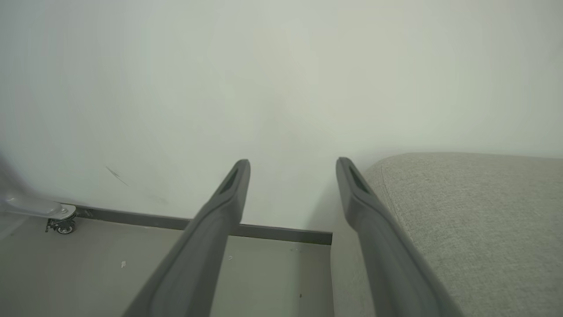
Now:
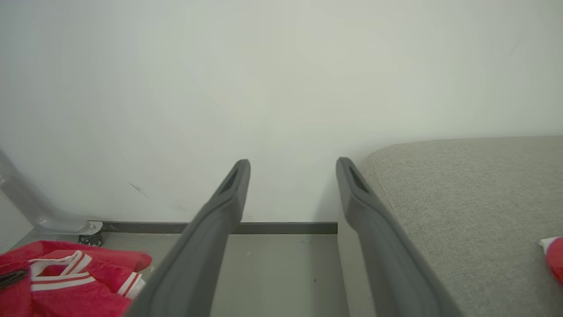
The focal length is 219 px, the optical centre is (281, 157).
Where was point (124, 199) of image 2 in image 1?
[101, 184]
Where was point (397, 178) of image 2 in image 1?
[414, 194]
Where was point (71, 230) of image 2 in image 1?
[40, 212]
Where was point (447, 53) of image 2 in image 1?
[482, 54]
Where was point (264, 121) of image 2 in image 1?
[261, 112]
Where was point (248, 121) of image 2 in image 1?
[244, 111]
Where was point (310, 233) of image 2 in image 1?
[301, 241]
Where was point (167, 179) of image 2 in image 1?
[148, 167]
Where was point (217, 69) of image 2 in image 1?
[213, 45]
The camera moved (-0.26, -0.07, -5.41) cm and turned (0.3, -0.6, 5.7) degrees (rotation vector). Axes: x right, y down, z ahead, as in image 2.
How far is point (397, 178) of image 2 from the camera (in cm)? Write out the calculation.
In image 1: (414, 194)
Lens distortion: small
Corrected for the turn = (414, 194) rotated by (-0.3, 0.6, -5.7) degrees = (420, 182)
Disparity in x = 420 - 397 = 23 px
Pixels from centre = 420 - 281 = 139 px
Depth = (focal length · move right - pixels from centre · move ahead) / disparity = (219 · (-0.26) - 139 · (-5.41)) / 23 = (-56.94 - (-751.99)) / 23 = 695.05 / 23 = 30.2 cm
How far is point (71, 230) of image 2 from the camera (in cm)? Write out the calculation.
In image 1: (40, 212)
Lens distortion: too large to triangulate
Depth ≈ 58.2 cm
